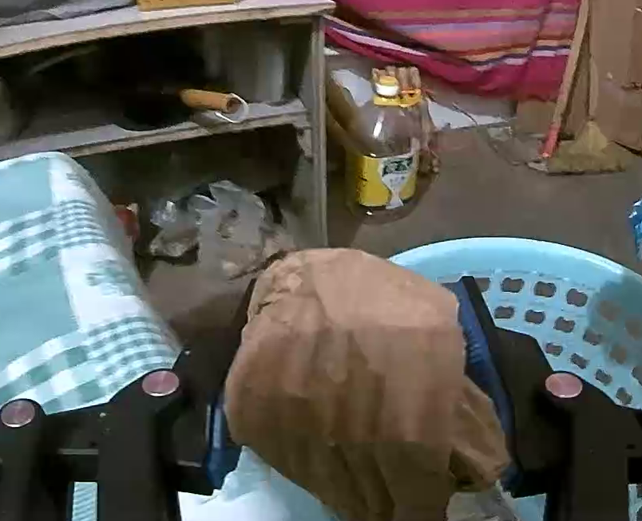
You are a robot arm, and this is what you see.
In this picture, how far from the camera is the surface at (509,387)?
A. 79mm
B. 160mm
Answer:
A
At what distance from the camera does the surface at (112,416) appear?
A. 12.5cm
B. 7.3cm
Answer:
B
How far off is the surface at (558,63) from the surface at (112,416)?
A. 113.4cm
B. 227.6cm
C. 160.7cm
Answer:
C
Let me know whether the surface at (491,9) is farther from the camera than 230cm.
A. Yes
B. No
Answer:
B
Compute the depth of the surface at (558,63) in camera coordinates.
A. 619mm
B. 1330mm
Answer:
B
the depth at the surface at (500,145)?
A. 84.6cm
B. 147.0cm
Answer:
B
